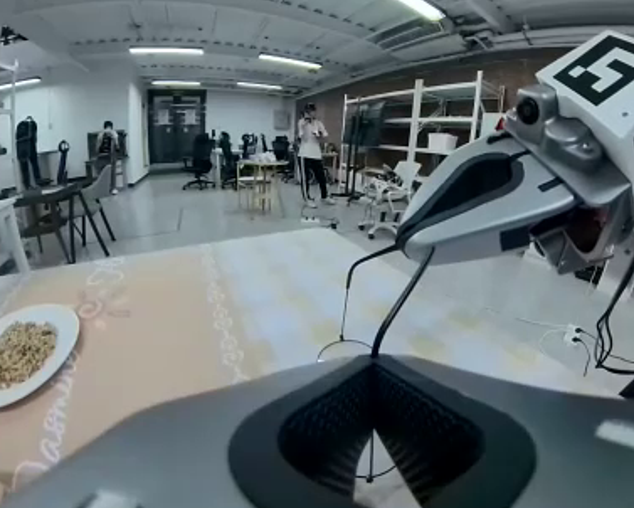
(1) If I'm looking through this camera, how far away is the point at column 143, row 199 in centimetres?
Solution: about 414 centimetres
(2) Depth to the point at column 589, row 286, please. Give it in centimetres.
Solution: about 159 centimetres
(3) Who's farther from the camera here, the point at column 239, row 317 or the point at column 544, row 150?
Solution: the point at column 239, row 317
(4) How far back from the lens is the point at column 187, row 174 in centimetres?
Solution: about 570 centimetres
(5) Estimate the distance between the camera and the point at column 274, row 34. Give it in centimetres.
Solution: about 348 centimetres
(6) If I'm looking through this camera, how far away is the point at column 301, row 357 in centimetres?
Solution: about 22 centimetres
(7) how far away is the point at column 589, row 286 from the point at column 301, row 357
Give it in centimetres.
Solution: about 297 centimetres
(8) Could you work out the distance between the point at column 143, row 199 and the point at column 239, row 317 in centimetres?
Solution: about 499 centimetres
